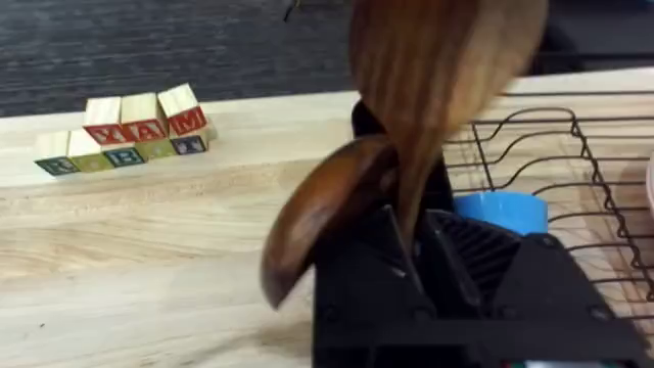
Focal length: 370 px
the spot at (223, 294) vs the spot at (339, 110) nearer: spot at (223, 294)
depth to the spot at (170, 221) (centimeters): 34.4
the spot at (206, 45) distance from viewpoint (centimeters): 172.8
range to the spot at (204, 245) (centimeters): 33.3
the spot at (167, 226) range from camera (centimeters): 34.2
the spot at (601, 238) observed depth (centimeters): 34.3
